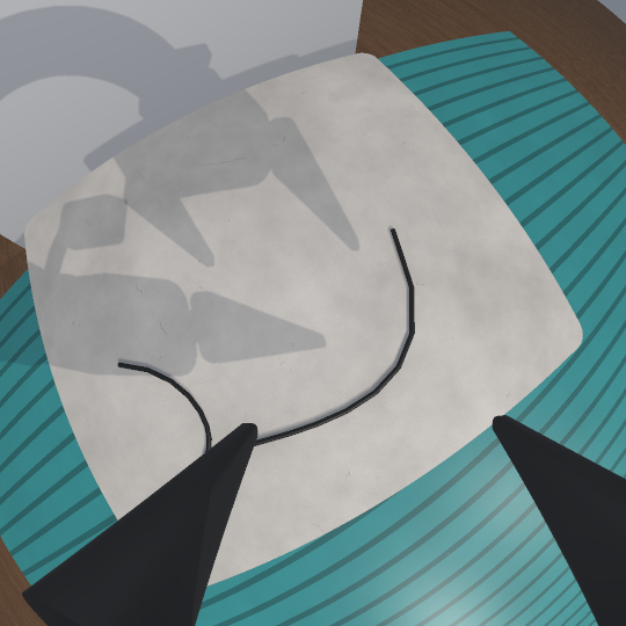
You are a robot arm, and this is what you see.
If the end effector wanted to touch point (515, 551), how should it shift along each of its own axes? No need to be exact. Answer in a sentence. You'd move 11 centimetres right, 15 centimetres down and 5 centimetres forward.
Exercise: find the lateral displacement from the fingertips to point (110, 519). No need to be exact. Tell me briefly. Approximately 18 centimetres left.
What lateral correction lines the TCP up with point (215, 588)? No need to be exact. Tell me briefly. Close to 10 centimetres left.
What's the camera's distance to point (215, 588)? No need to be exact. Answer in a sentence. Its depth is about 17 centimetres.
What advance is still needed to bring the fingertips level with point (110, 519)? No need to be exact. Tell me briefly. 3 centimetres.
